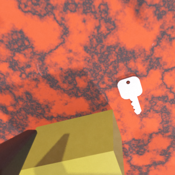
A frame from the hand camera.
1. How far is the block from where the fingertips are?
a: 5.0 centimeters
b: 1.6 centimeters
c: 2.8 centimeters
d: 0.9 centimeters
a
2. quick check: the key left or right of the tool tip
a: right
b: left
a
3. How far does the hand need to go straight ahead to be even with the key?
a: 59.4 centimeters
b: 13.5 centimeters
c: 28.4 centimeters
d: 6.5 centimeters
d
